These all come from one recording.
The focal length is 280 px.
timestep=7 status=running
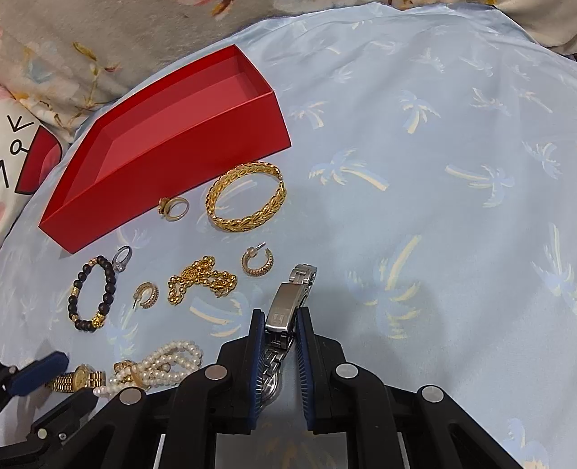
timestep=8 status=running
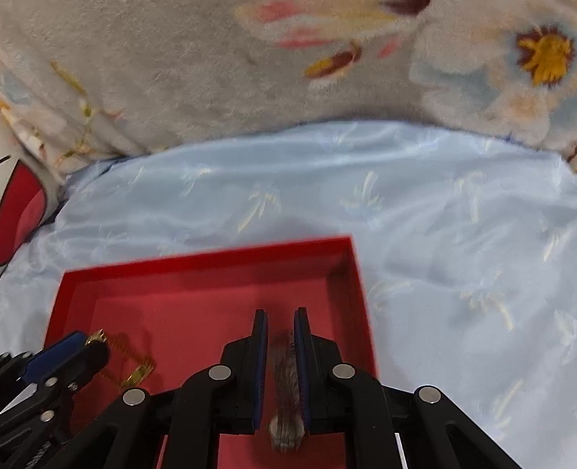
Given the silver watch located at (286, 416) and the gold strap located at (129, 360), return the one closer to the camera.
The silver watch
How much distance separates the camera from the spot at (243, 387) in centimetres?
7.3 cm
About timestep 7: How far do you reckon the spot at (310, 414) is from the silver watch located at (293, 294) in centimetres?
6.4 cm
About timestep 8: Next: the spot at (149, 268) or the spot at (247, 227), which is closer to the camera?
The spot at (149, 268)
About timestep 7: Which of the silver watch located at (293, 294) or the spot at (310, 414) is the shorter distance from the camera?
The spot at (310, 414)
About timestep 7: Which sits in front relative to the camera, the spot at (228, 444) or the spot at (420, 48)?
The spot at (228, 444)
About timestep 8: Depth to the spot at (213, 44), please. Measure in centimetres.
19.6 cm
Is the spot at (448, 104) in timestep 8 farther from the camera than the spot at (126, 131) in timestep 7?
No
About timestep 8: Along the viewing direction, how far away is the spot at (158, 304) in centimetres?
20.9 cm
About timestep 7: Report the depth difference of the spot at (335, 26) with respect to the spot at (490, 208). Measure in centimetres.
19.6 cm
